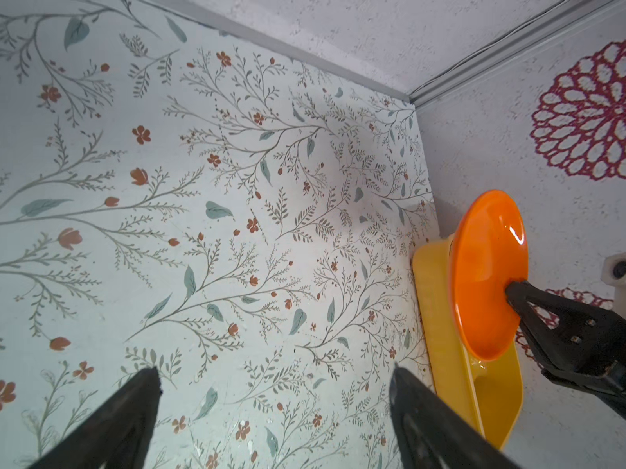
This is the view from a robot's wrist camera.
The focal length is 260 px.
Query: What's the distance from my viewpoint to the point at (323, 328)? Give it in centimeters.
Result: 35.6 centimeters
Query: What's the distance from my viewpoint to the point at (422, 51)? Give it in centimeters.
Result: 55.4 centimeters
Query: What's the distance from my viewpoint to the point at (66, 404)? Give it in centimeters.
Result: 16.8 centimeters
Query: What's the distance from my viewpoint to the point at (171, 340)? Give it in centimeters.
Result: 22.4 centimeters
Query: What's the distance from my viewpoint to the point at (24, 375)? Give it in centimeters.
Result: 15.4 centimeters
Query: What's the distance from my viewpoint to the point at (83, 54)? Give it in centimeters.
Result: 20.4 centimeters
